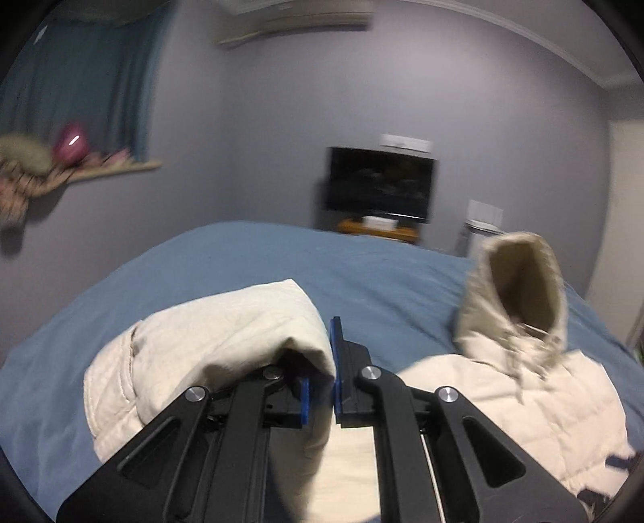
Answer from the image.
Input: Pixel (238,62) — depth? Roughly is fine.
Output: 1.5 meters
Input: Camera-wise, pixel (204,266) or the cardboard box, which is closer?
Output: cardboard box not visible
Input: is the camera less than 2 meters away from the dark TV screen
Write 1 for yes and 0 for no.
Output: 1
